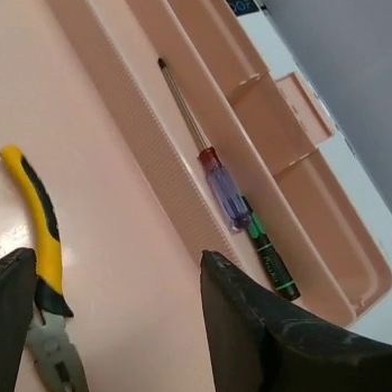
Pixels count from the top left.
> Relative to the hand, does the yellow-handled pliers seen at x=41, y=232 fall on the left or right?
left
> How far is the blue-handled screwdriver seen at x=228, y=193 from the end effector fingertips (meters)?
0.242
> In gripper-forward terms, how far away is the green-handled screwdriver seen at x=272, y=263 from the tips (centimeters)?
11.8
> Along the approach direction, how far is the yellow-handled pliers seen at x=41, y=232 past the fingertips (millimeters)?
56
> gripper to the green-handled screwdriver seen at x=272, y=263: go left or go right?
right
